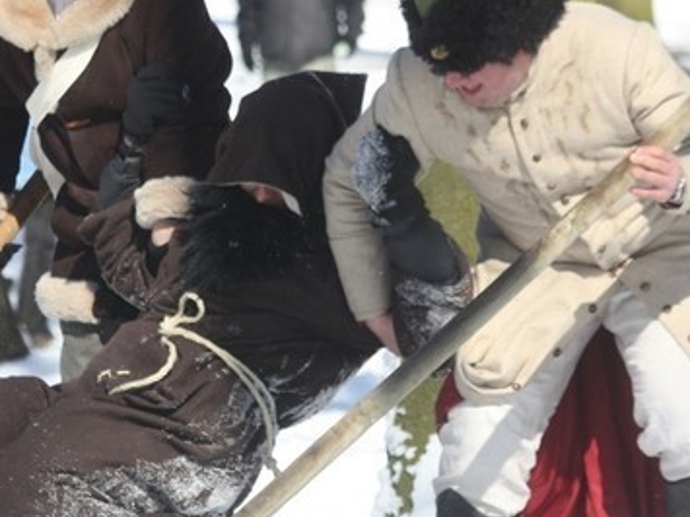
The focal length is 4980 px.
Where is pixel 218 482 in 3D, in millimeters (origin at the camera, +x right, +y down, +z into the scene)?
(-248, 442, 9789)

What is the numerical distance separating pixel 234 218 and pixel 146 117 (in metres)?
0.45

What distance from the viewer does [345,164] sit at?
30.7 ft

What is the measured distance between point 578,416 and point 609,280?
0.80 metres

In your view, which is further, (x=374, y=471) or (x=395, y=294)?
(x=374, y=471)

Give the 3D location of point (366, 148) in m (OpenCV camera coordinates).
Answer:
(0.04, -0.20, 9.27)

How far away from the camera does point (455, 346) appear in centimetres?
878

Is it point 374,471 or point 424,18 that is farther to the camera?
point 374,471

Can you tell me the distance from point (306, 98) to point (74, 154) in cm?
87

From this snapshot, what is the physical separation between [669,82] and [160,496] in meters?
1.40

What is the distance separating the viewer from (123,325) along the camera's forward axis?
9.95 meters

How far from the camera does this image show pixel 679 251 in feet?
31.0

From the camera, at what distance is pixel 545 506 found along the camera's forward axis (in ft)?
33.6

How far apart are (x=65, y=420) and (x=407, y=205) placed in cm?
84

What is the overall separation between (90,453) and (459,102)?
3.27 ft

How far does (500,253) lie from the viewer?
9.68 meters

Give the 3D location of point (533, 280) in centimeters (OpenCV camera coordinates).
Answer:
(35, 4, 928)

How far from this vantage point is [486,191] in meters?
9.47

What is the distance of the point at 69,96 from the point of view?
33.4 ft

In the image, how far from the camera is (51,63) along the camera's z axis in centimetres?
1023
